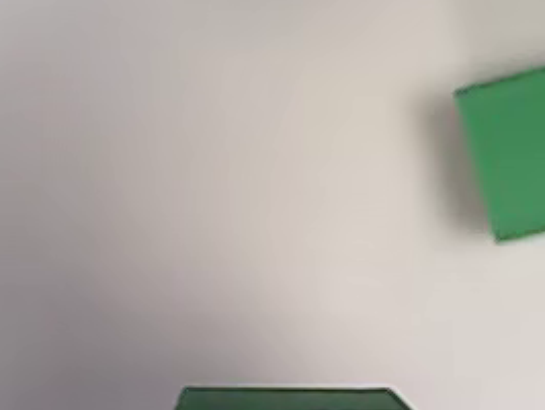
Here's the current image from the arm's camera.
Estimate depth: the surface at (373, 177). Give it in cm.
It's about 16.6 cm away.
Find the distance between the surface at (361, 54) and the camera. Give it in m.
The camera is 0.166 m from the surface at (361, 54).
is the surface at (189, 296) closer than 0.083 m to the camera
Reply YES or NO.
NO.
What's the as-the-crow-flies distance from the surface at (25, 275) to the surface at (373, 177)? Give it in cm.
Best guess: 6.0 cm.
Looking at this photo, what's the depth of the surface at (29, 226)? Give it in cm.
The depth is 18.2 cm.
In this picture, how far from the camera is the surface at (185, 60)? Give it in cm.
Close to 17.3 cm.
